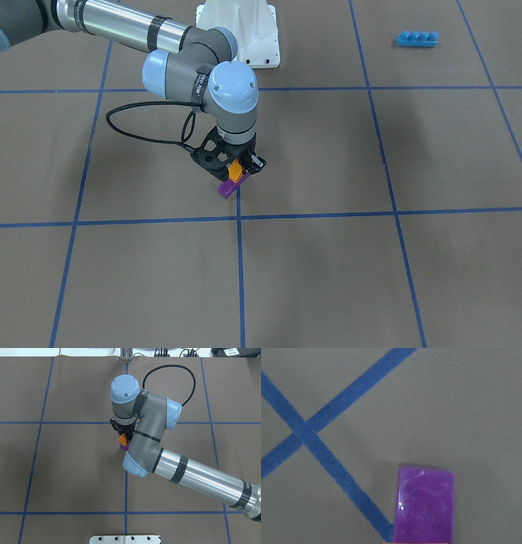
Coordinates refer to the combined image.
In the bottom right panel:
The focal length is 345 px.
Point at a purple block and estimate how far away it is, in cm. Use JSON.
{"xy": [424, 506], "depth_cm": 18.8}
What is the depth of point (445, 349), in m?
0.208
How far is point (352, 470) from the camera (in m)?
0.211
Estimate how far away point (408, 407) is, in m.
0.209
